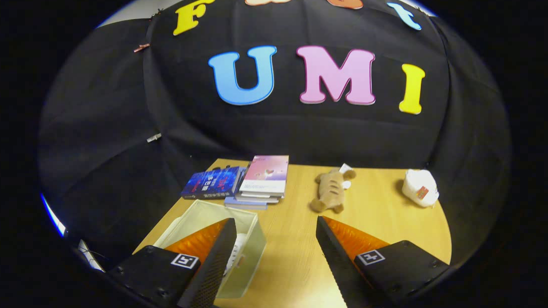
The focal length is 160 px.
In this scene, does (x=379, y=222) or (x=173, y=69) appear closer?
(x=379, y=222)

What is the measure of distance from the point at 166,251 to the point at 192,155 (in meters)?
1.11

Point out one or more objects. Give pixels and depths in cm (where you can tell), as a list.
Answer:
- dark blue book (211, 182): 66.0 cm
- brown plush toy (331, 190): 54.0 cm
- wooden table (297, 269): 33.1 cm
- clear plastic storage box (247, 229)

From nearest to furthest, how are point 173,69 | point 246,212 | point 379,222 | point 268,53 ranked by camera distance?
point 246,212
point 379,222
point 268,53
point 173,69

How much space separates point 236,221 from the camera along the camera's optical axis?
0.39 m

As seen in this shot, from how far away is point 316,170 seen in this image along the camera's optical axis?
31.01 inches

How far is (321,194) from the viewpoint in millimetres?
548

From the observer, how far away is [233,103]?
0.78 metres

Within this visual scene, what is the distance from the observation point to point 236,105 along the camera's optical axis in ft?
2.58

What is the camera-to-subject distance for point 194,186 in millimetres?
664

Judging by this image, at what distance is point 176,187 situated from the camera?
1.05m

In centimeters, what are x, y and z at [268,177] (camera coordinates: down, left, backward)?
(10.2, 2.0, -60.5)

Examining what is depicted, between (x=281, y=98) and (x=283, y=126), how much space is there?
0.16 metres

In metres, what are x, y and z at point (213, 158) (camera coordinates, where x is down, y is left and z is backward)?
(0.037, 0.400, -1.038)

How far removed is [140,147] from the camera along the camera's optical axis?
778 mm

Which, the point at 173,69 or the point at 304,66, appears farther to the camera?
the point at 173,69

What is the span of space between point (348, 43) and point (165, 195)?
1.47 m

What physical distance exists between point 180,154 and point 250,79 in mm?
755
